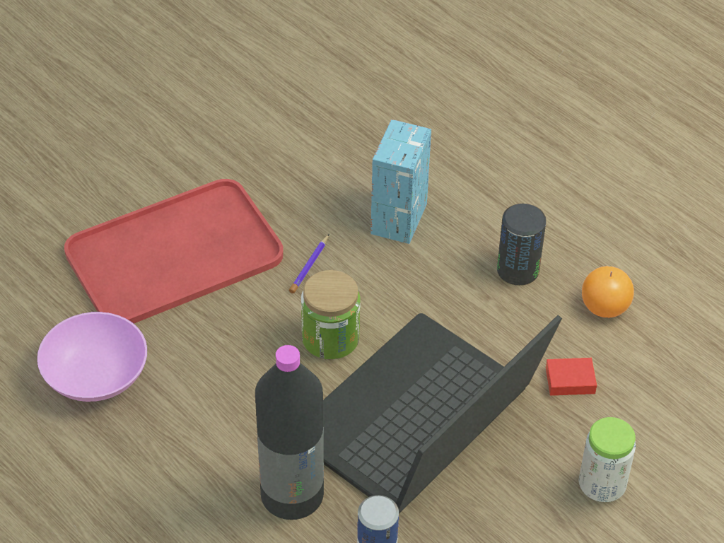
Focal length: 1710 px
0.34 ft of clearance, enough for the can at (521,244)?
yes

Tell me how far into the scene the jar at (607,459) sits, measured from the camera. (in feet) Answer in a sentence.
The z-distance from the camera to the jar at (607,459) is 7.6 ft.

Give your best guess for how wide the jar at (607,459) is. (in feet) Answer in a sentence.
The span of the jar at (607,459) from edge to edge is 0.2 ft.

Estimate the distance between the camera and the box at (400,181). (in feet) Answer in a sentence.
The camera sees the box at (400,181) at a depth of 8.5 ft.

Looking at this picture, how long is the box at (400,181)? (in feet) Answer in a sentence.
End to end, the box at (400,181) spans about 0.6 ft.

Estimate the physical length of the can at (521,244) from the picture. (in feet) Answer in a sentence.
Measured end to end, the can at (521,244) is approximately 0.4 ft.

